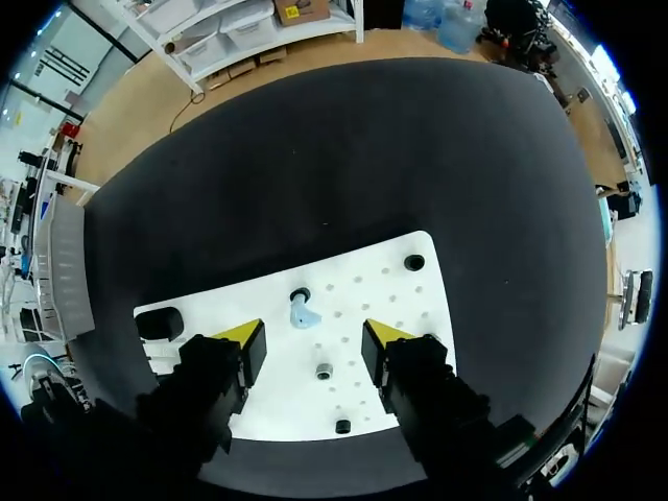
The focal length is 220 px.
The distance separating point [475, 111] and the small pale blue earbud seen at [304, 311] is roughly 24.0 cm.
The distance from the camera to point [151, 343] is 16.6 cm.
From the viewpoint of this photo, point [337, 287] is 14.9 cm away.
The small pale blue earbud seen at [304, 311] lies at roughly 12.1 cm from the camera.
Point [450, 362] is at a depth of 13.3 cm.
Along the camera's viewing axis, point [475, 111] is 15.1 cm out.
